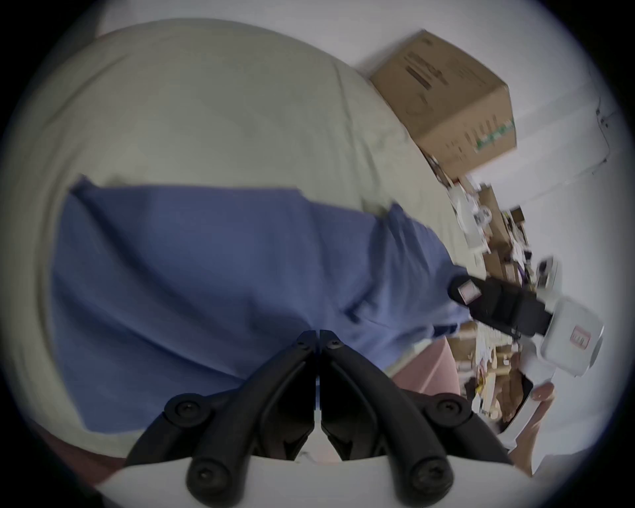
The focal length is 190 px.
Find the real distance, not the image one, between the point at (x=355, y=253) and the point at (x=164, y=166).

17.5 cm.

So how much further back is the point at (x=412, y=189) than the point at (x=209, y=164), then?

21.1 cm.

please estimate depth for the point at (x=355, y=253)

16.9 cm.

